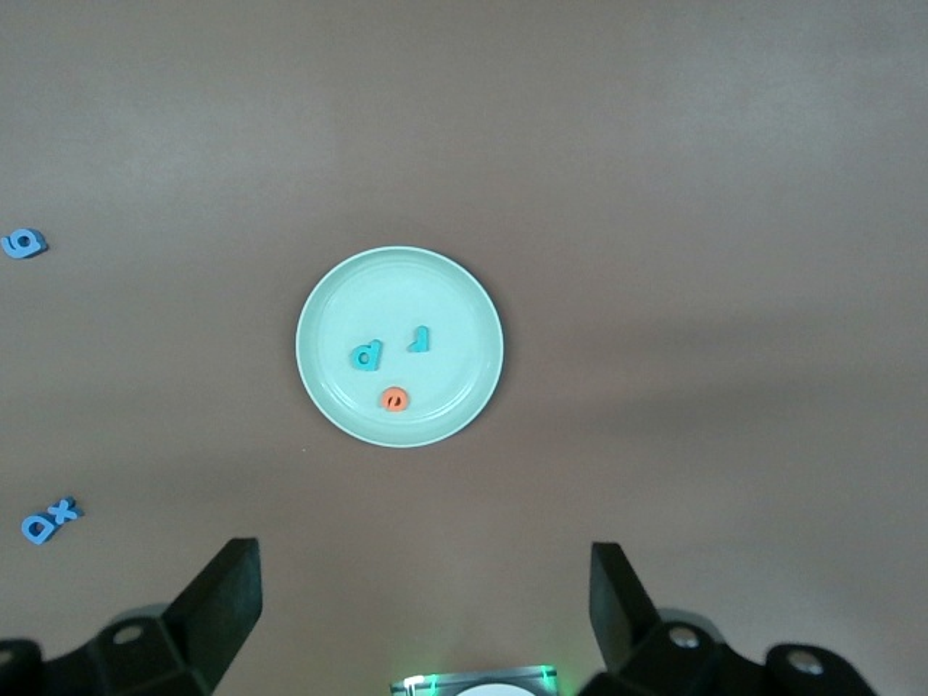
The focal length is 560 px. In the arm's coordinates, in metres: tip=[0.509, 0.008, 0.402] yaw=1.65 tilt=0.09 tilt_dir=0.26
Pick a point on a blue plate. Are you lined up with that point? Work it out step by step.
Blue plate: at (398, 329)
Spot straight below the gripper: (445, 326)
Error right in the image ≈ -0.047 m
Error up in the image ≈ -0.002 m
Image right, in the arm's axes = (cos(yaw), sin(yaw)) = (cos(1.65), sin(1.65)) = (-0.079, 0.997)
Image up, in the arm's axes = (-sin(yaw), cos(yaw)) = (-0.997, -0.079)
Move = error right × image right + error up × image up = -0.047 × (-0.079, 0.997) + (-0.002) × (-0.997, -0.079) = (0.006, -0.047) m
Goal = tip + move = (0.509, 0.008) + (0.006, -0.047) = (0.515, -0.039) m
Length of the move = √(0.006² + (-0.047)²) = 0.047 m
Lined up (within 0.02 m)? 0.047 ≥ 0.02, so no
